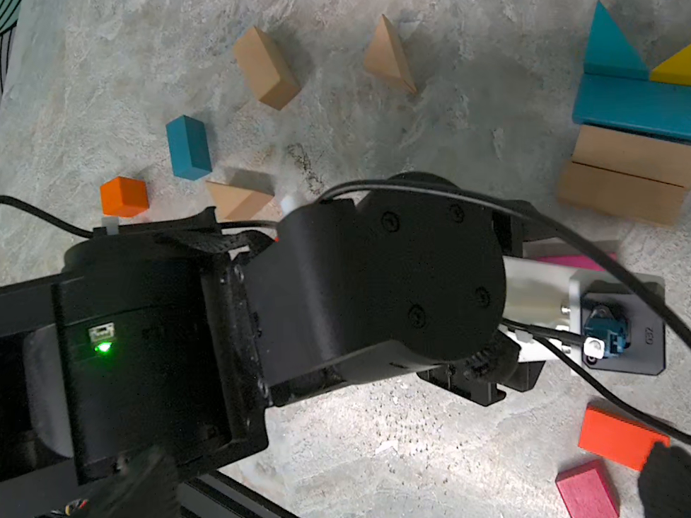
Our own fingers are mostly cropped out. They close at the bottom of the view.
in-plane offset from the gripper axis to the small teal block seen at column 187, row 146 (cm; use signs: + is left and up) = 20.5, -3.9
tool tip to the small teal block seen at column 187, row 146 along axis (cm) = 37.4
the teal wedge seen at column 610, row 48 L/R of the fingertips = right
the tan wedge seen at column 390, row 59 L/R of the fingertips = left
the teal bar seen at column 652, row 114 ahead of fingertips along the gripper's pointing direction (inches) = 9.9
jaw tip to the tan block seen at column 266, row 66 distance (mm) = 393
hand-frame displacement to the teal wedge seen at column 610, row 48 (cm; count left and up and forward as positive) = -13.3, 5.3, 27.0
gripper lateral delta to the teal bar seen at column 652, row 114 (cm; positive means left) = -16.0
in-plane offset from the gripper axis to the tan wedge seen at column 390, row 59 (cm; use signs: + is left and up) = 1.2, 3.9
